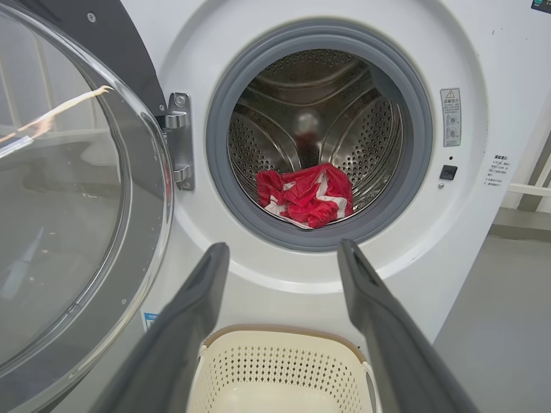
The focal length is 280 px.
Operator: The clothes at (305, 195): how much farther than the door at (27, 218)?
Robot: 31.9 cm
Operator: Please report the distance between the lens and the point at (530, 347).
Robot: 64.2 cm
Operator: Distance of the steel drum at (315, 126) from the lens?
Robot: 65.9 cm
